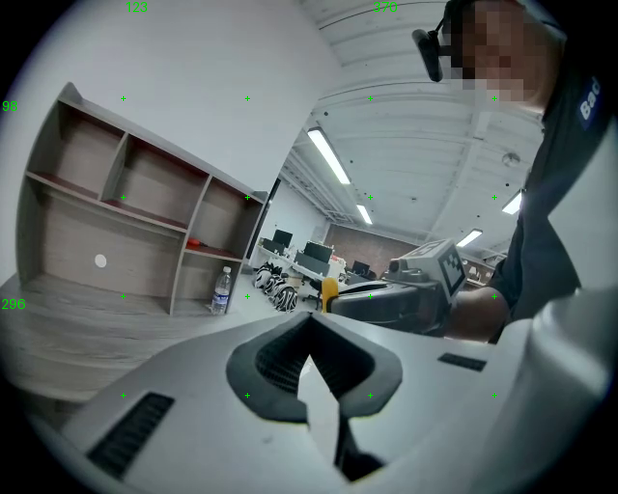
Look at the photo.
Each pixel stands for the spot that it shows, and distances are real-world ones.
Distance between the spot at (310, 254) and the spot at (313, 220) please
Approx. 249 cm

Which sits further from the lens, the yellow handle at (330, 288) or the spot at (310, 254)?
The spot at (310, 254)

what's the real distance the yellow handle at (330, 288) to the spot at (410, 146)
Approx. 246 cm

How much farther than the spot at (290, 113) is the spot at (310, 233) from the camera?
Approx. 452 cm

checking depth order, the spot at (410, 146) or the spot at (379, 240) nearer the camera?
The spot at (410, 146)

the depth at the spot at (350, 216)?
Approx. 465 cm

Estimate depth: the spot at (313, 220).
Approx. 520 cm

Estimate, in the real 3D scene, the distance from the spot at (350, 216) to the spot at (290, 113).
Approx. 424 cm

